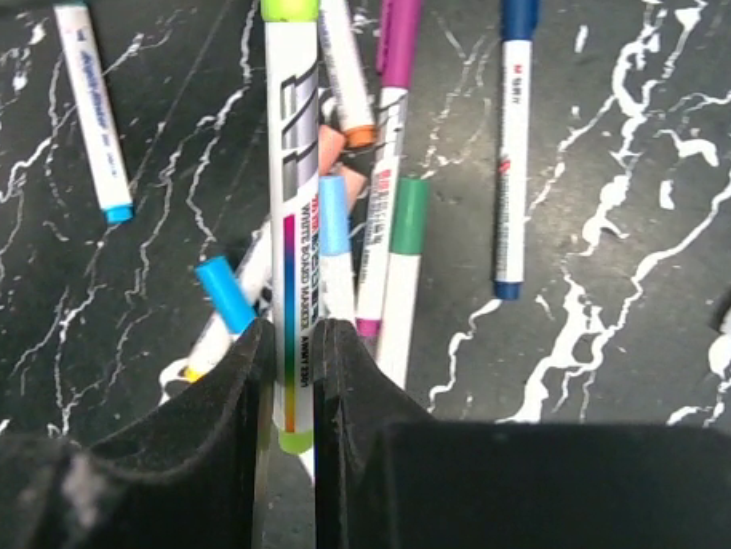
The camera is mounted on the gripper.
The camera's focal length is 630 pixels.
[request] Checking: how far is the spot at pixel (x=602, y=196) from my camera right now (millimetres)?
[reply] 252
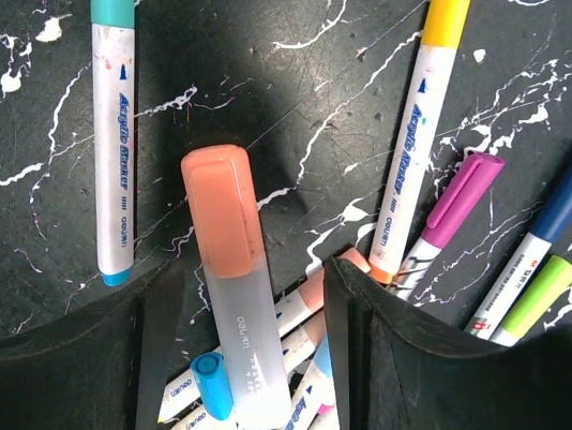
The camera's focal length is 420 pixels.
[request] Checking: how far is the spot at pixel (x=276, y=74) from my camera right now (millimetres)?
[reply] 146
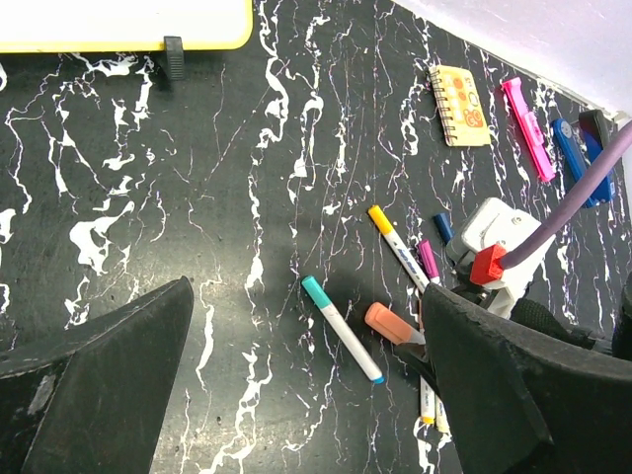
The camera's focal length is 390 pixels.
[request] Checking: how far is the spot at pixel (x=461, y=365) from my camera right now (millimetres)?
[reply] 108
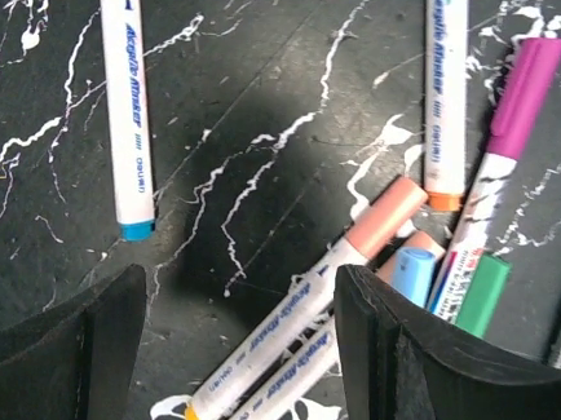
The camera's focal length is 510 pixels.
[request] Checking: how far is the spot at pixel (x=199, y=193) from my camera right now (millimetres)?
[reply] 183
